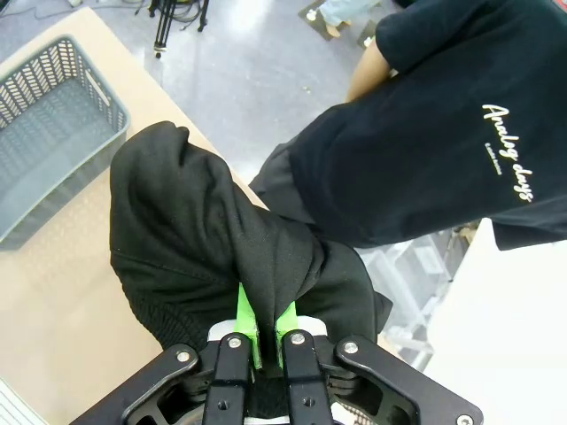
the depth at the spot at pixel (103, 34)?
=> Roughly 0.506 metres
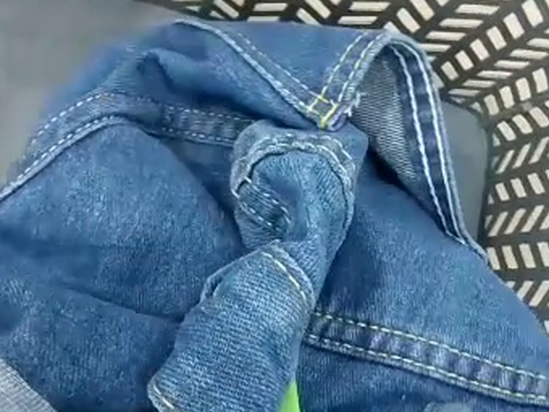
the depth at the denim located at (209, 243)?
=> Roughly 0.154 metres
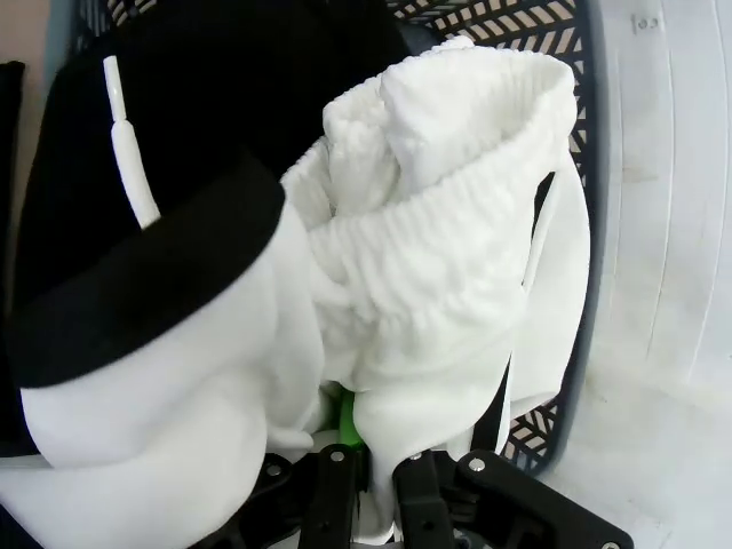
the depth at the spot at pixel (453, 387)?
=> Roughly 0.108 metres
